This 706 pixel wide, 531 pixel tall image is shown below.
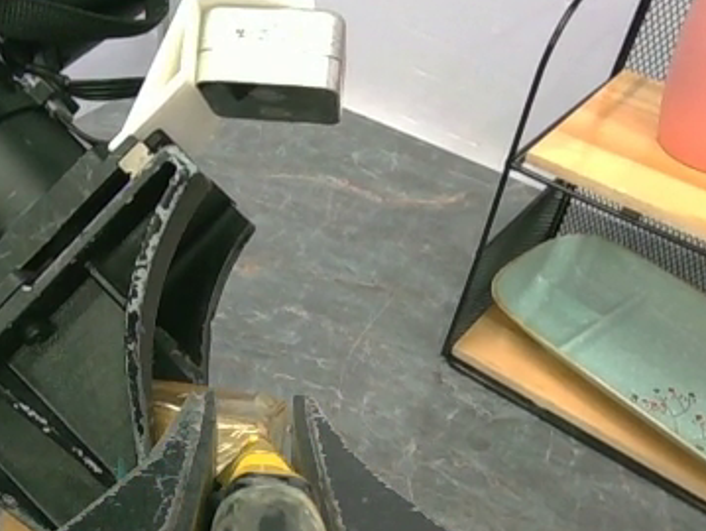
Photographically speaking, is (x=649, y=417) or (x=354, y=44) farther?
(x=354, y=44)

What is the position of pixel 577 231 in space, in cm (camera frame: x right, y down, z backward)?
(17.5, -2.6, -63.0)

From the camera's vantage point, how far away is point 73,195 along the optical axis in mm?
208

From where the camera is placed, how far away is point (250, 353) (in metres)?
0.52

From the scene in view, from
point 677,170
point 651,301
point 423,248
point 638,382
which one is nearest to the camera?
point 677,170

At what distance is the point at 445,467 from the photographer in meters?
0.47

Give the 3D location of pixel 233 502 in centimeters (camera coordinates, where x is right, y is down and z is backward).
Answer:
(-1.4, 2.8, -8.8)

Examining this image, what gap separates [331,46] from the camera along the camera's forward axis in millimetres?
218

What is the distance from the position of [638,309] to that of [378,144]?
29.8 cm

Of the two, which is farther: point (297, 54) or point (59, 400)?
point (297, 54)

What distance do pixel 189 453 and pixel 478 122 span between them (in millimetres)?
682

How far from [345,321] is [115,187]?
0.35 metres

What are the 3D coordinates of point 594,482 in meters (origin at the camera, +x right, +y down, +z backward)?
(0.146, 0.132, -0.477)

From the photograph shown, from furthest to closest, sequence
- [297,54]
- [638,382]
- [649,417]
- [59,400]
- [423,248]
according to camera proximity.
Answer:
[423,248] > [638,382] > [649,417] > [297,54] > [59,400]

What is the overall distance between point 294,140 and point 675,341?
0.38m

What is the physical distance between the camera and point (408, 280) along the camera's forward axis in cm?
60.0

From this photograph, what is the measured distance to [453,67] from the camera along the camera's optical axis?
742 mm

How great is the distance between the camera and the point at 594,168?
0.43 meters

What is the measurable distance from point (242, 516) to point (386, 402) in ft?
1.39

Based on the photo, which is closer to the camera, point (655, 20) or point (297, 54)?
point (297, 54)

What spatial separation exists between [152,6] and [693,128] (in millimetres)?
300

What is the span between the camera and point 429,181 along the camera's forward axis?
71.1 centimetres

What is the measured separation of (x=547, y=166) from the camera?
43.4 cm
